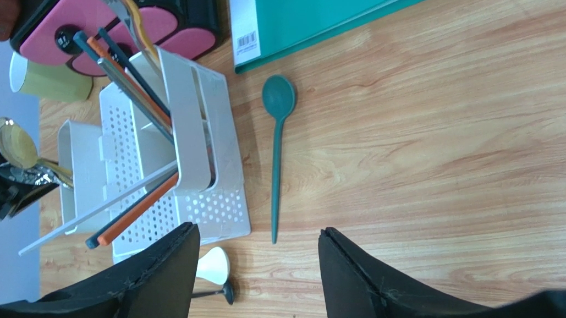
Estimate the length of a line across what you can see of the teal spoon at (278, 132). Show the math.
Actual size ≈ 15.2 cm
Opposite edges: (278, 75), (278, 219)
Size in pixels = 219 - 75 = 144 px
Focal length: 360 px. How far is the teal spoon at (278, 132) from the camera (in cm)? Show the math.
Depth = focal length · actual size / size in pixels = 360 · 15.2 / 144 = 38.0 cm
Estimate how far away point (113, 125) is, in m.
0.434
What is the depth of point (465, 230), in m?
0.274
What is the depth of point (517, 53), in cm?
25.8
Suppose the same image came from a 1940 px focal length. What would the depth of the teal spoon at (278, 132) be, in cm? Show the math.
Depth = focal length · actual size / size in pixels = 1940 · 15.2 / 144 = 204.8 cm
